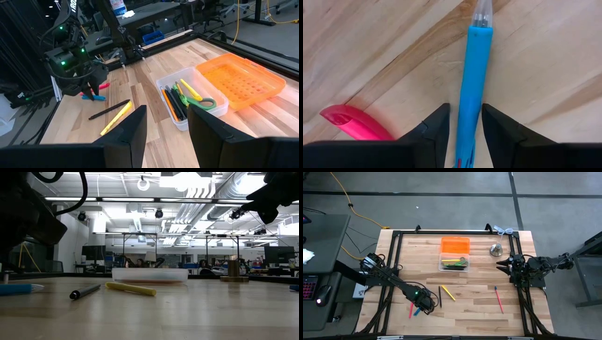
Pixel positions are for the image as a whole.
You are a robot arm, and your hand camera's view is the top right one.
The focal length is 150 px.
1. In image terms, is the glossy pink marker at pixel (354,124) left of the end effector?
Yes
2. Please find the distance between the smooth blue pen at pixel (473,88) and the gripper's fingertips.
Approximately 2.7cm
